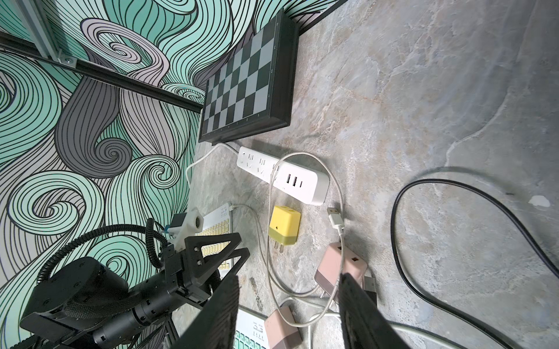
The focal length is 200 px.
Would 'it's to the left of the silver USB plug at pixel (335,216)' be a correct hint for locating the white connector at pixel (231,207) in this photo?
Yes
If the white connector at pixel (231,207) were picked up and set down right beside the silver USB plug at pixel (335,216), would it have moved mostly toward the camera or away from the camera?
Toward the camera
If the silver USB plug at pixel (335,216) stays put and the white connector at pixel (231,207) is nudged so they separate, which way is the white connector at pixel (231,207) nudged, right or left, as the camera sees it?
Left
